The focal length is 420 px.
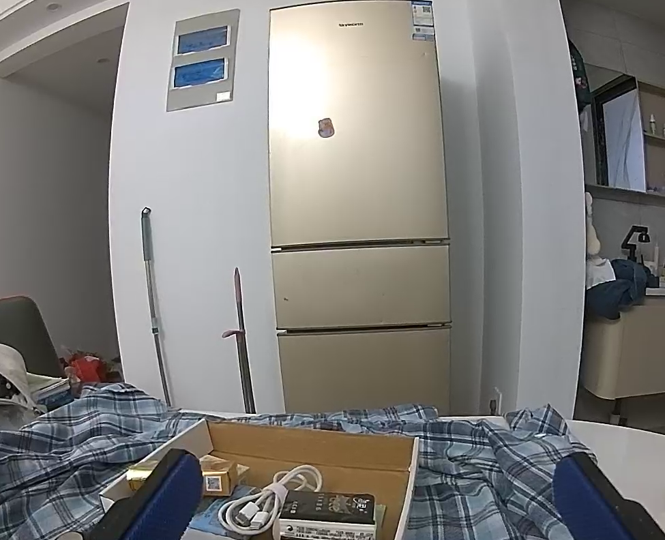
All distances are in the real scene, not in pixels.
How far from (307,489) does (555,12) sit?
1651mm

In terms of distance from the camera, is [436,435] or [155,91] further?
[155,91]

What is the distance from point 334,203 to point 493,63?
2.846 feet

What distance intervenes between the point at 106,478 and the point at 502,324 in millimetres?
1397

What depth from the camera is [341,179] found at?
120.1 centimetres

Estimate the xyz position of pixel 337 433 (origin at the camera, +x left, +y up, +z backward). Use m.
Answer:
(-0.004, -0.161, -0.393)

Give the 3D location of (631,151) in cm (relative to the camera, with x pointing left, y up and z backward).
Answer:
(-141.0, 64.3, -160.2)

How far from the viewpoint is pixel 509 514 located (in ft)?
0.886

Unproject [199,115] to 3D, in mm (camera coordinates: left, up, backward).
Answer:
(602, 706, -1738)

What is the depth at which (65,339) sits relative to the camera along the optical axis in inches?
113.25

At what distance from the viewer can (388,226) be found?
119.6cm

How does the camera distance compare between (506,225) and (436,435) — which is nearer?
(436,435)

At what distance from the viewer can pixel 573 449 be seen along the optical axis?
0.320 m

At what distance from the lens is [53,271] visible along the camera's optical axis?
2.806 m

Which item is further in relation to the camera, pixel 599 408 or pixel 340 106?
pixel 599 408

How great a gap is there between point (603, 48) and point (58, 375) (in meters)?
2.605

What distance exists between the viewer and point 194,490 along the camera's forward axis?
95 millimetres

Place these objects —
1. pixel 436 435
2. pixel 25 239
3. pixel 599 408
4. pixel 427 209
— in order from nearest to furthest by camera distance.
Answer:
pixel 436 435 < pixel 427 209 < pixel 599 408 < pixel 25 239

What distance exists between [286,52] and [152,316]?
1256mm

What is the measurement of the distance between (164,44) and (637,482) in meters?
2.268

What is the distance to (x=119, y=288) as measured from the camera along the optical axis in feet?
5.943

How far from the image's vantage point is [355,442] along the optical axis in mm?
386

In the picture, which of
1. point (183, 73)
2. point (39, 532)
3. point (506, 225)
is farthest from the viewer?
point (183, 73)
